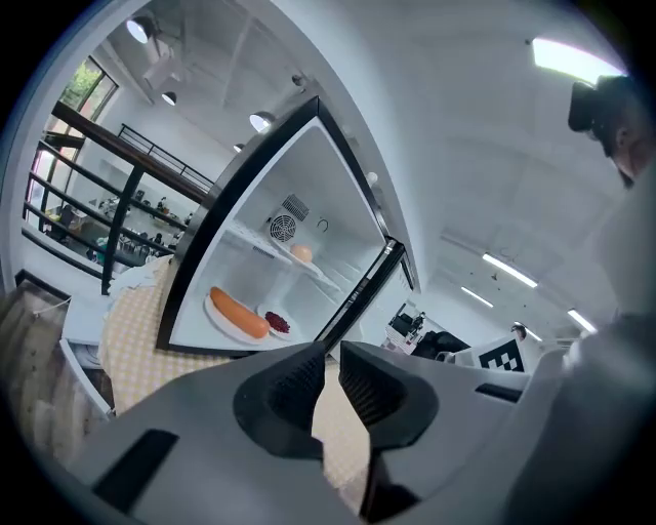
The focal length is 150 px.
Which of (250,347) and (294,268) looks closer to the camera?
(250,347)

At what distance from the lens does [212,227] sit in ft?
0.524

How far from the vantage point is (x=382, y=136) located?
3.649 ft

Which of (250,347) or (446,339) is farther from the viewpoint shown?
(446,339)

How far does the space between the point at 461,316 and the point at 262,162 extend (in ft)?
22.256

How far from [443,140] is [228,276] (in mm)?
2879

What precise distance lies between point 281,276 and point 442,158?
2.841 metres

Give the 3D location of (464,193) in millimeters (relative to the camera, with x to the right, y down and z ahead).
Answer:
(2466, -1288, 2131)

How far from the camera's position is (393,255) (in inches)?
17.36

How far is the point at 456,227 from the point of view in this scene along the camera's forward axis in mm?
3031

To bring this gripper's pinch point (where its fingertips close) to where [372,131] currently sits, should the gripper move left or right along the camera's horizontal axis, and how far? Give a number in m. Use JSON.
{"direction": "right", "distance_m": 0.354}

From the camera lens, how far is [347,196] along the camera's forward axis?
0.323 metres

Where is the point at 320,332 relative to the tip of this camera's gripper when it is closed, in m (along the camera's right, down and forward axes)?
(-0.035, 0.163, 0.352)

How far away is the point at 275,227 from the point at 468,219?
381.8cm

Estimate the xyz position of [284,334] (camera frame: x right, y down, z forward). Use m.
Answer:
(-0.128, 0.204, 0.414)

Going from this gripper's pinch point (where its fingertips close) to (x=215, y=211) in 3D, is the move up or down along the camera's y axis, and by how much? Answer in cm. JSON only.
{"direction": "up", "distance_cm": 11.5}

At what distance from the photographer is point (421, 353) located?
1.051 meters

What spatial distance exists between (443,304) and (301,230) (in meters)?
6.427

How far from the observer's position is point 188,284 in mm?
167

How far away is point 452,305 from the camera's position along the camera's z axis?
15.520ft

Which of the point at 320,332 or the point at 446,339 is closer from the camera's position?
the point at 320,332

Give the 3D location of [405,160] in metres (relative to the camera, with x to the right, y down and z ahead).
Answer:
(0.846, -1.150, 1.427)

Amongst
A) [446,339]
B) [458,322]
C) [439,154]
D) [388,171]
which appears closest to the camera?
[446,339]

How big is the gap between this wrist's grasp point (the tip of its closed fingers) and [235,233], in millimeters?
203

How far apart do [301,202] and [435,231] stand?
12.034ft

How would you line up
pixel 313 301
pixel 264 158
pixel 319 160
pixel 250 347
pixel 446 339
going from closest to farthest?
1. pixel 264 158
2. pixel 319 160
3. pixel 250 347
4. pixel 313 301
5. pixel 446 339

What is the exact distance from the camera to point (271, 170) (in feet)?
1.124
